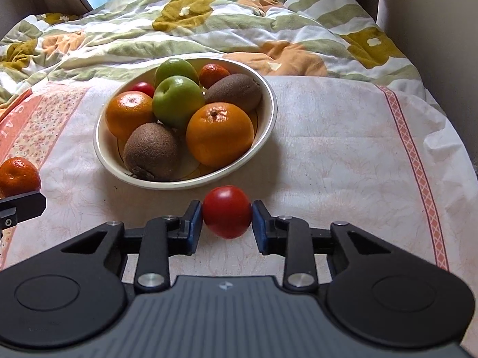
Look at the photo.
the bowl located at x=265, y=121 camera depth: 25.1 cm
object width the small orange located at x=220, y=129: 6.0 cm
